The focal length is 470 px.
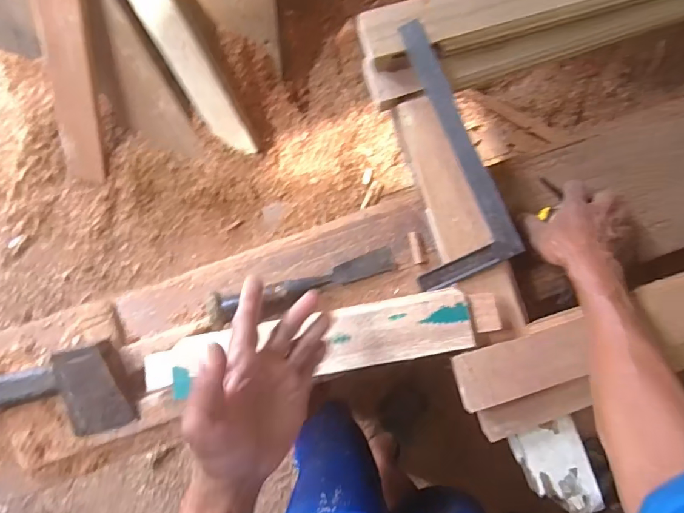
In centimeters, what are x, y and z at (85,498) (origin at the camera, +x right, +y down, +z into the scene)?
(-66.1, 62.9, 129.1)

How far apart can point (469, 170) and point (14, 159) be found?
125.0cm

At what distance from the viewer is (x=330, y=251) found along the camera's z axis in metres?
0.639

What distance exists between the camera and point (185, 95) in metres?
1.111

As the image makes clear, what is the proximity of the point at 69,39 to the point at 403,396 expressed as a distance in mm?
1160

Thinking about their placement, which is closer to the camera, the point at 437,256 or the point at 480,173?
the point at 480,173

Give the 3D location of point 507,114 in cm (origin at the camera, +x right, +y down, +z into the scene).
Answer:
(41.1, -35.2, 112.0)

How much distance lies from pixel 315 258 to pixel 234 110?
2.038 feet

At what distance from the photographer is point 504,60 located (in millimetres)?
579

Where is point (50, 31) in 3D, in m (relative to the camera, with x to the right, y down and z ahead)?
(-0.600, -0.466, 1.021)

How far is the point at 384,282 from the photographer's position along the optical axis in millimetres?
635

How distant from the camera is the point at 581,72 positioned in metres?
1.088

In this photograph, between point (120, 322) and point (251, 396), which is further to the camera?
point (120, 322)

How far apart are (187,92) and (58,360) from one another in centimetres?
71.6

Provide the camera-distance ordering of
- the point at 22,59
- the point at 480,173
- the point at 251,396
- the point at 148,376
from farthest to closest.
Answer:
the point at 22,59
the point at 148,376
the point at 480,173
the point at 251,396

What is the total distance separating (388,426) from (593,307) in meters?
0.950

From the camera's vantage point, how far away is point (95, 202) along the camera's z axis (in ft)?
4.228

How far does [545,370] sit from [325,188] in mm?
785

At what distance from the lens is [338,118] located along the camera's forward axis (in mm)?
1193

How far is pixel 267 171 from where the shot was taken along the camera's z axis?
3.998ft

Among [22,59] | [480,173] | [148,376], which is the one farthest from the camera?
[22,59]

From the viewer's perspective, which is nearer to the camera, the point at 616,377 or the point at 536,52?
the point at 616,377

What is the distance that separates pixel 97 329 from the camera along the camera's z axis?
0.633 meters
